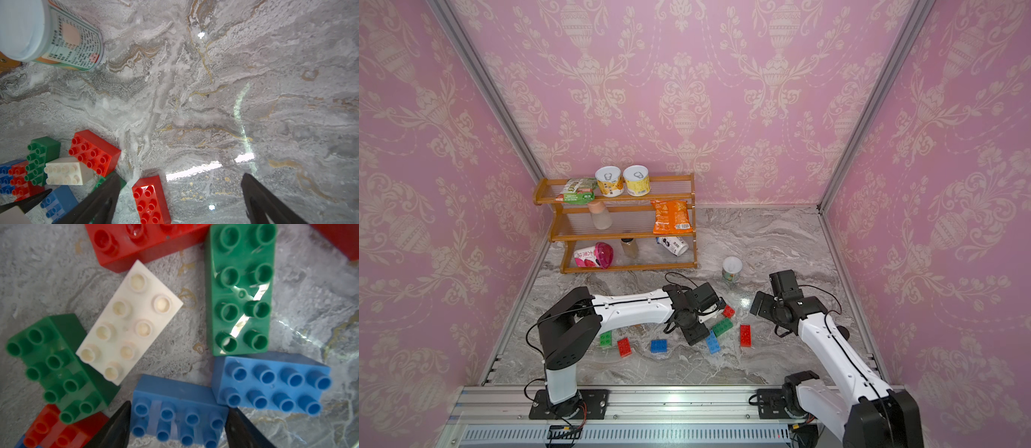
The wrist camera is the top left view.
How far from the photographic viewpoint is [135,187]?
6.34 inches

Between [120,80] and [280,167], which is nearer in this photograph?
[280,167]

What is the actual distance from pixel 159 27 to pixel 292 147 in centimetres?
20.0

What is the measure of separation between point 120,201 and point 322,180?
9.97 inches

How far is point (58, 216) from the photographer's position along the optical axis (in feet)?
0.630

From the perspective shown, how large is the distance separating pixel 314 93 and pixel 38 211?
44.9 centimetres

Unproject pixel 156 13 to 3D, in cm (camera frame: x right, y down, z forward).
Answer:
(-2.8, -11.2, 15.7)

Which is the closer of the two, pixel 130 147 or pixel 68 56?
pixel 68 56

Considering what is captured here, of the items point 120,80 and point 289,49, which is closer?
point 289,49

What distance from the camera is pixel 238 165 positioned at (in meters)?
0.150

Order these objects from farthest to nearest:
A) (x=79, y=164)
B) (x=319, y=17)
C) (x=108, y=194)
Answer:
(x=79, y=164) → (x=319, y=17) → (x=108, y=194)

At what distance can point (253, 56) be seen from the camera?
13.8 centimetres

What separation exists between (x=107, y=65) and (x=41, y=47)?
67mm

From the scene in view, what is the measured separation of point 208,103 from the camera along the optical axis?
152mm

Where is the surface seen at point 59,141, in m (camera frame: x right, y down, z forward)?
(-0.196, 0.049, 0.206)

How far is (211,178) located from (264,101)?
10.6 cm

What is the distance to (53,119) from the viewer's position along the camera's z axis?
20.4 cm

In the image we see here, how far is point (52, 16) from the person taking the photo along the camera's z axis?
114 mm

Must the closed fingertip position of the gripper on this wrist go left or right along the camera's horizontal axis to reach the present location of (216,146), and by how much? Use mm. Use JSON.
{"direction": "right", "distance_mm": 45}

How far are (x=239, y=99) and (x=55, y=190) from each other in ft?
0.965

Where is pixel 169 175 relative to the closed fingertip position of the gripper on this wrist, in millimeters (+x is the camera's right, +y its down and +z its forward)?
(-14, 32, 75)

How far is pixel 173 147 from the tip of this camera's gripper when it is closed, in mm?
71

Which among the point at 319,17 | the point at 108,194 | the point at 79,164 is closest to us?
the point at 108,194

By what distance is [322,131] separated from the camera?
0.426ft

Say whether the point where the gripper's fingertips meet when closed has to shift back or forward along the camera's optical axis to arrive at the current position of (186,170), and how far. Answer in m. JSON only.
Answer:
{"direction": "forward", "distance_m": 0.069}

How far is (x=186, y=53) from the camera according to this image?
0.153m

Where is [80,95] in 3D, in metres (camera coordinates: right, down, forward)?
(-0.150, -0.020, 0.190)
